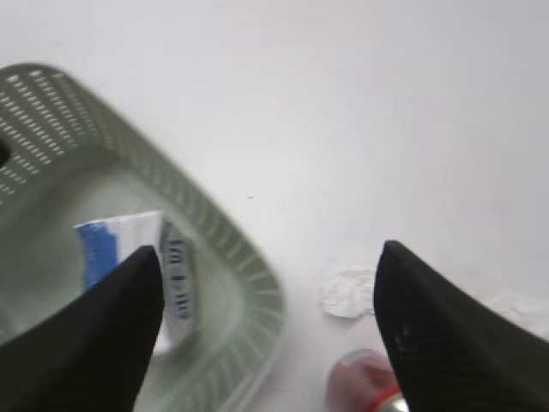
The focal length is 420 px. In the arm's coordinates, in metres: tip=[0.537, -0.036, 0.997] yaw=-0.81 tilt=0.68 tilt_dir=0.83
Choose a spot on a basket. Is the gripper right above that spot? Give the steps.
Basket: at (248, 283)
Spot straight below the gripper: (283, 290)
Error right in the picture ≈ -0.027 m
Error up in the picture ≈ 0.005 m
Picture right, in the arm's axes = (cos(yaw), sin(yaw)) = (cos(-0.81), sin(-0.81)) = (0.689, -0.724)
Picture up, in the arm's axes = (-sin(yaw), cos(yaw)) = (0.724, 0.689)
Move = error right × picture right + error up × picture up = -0.027 × (0.689, -0.724) + 0.005 × (0.724, 0.689) = (-0.015, 0.023) m
New position = tip + move = (0.537, -0.036) + (-0.015, 0.023) = (0.522, -0.013) m
Length of the move = √((-0.015)² + 0.023²) = 0.027 m
Lined up (within 0.02 m)? 0.027 ≥ 0.02, so no
